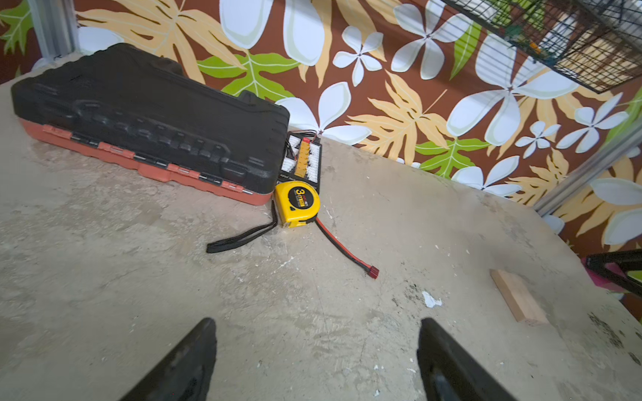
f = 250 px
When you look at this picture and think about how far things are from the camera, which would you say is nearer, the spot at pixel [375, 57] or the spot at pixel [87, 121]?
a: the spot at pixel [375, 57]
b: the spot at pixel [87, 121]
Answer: b
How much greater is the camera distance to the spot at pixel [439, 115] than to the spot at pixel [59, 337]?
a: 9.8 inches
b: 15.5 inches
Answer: b
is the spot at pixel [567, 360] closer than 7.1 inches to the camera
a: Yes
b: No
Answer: b
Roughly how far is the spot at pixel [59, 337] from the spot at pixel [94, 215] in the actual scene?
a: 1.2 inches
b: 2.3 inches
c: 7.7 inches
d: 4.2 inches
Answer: d
